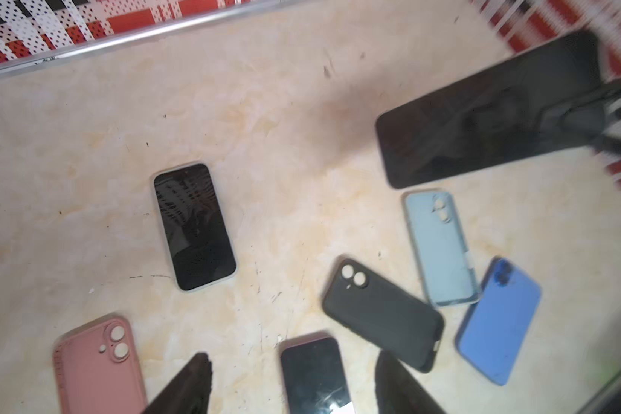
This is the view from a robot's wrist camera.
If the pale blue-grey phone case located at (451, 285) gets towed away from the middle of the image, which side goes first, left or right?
Right
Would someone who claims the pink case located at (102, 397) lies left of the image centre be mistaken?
No
